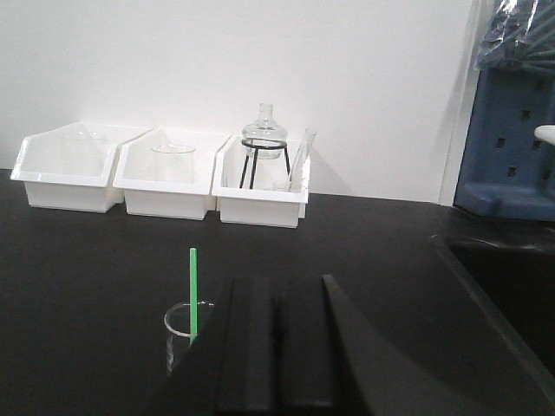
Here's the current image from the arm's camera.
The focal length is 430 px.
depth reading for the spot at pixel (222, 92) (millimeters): 849
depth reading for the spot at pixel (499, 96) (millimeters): 800
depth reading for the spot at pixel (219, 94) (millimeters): 851
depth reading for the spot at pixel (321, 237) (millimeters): 678
